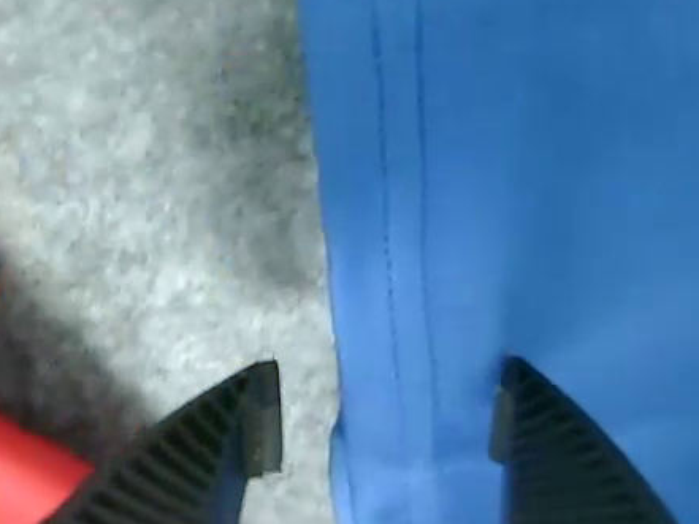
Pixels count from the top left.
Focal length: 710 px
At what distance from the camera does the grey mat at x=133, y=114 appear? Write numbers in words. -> Twelve centimetres
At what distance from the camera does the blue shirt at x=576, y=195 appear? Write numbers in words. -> Twelve centimetres
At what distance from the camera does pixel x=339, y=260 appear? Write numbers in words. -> Thirteen centimetres
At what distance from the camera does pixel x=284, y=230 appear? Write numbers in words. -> Thirteen centimetres
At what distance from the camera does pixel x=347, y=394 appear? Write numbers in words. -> Fourteen centimetres
